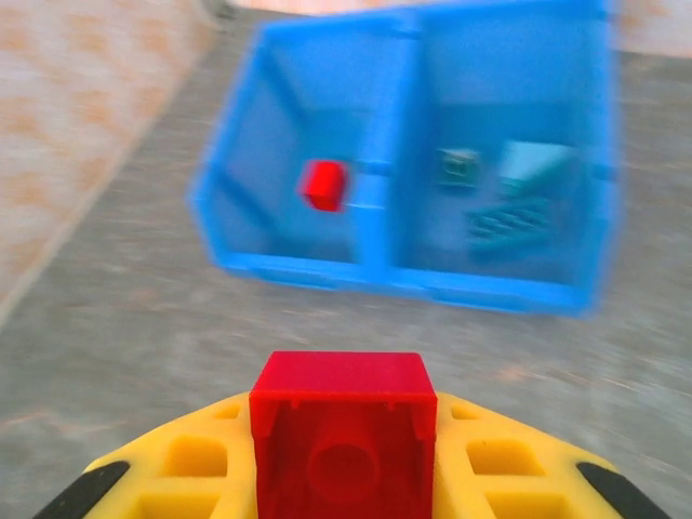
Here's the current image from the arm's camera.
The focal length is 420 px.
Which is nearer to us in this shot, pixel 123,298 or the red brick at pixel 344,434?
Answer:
the red brick at pixel 344,434
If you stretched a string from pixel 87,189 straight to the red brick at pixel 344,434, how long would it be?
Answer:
68.5 cm
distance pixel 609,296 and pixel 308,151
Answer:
32.4 cm
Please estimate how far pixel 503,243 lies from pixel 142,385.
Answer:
36.6 cm
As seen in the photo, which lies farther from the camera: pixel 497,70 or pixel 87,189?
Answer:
pixel 87,189
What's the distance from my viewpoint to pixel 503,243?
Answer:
34.9 cm
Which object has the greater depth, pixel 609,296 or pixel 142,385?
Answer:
pixel 142,385
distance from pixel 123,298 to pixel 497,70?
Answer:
45.5 cm
